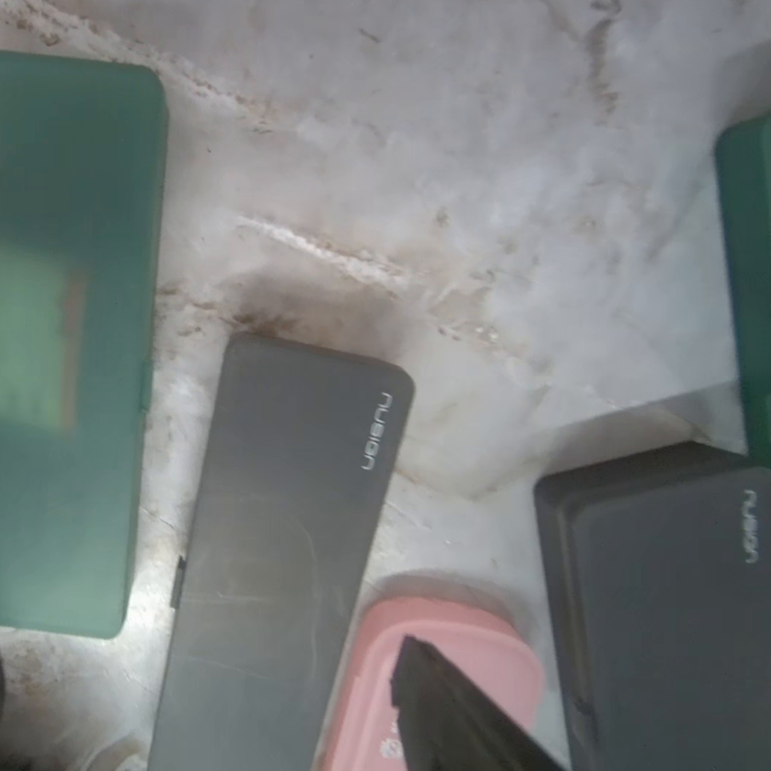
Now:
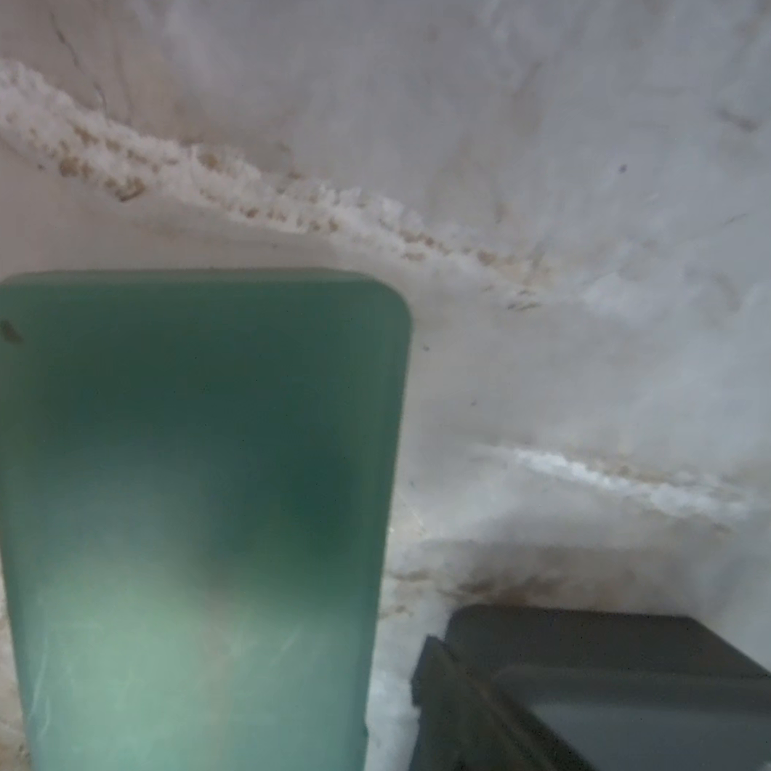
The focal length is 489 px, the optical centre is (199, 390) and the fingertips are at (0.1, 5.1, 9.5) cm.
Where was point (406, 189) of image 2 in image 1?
[196, 55]
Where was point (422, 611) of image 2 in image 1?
[211, 333]
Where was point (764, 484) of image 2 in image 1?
[415, 265]
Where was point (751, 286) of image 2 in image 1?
[389, 133]
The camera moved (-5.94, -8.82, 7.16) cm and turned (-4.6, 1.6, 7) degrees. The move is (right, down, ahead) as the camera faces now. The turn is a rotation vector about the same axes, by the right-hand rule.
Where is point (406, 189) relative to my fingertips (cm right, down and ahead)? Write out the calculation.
Match in image 1: (196, 55)
Lens distortion: small
With the camera's turn undone = (196, 55) rotated by (4.6, -1.6, -7) degrees = (136, -3)
Shift in x = 136 - 406 = -270 px
Pixels from centre = 136 - 199 = -63 px
Depth = (focal length · move right - pixels from centre · move ahead) / shift = (489 · (-5.94) - (-63) · 7.16) / (-270) = (-2904.66 - (-451.08)) / (-270) = -2453.58 / (-270) = 9.1 cm
Right of the camera ≈ 3.8 cm
Down from the camera ≈ -3.5 cm
Offset = (right, down, depth) - fingertips = (3.8, -3.5, 9.1) - (0.1, 5.1, 9.5) = (3.7, -8.6, -0.4) cm
Between the fingers? no
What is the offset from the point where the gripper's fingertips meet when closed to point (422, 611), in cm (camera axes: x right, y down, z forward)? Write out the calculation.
Match in image 1: (211, 333)
Lens distortion: small
With the camera's turn undone = (211, 333) rotated by (4.6, -1.6, -7) degrees = (188, 293)
Shift in y = 293 - 611 = -318 px
Pixels from centre = 293 - 390 = -97 px
Depth = (focal length · move down - pixels from centre · move ahead) / shift = (489 · (-8.82) - (-97) · 7.16) / (-318) = (-4312.98 - (-694.52)) / (-318) = -3618.46 / (-318) = 11.4 cm
Right of the camera ≈ 5.2 cm
Down from the camera ≈ 4.8 cm
Offset = (right, down, depth) - fingertips = (5.2, 4.8, 11.4) - (0.1, 5.1, 9.5) = (5.1, -0.3, 1.9) cm
Between the fingers? no
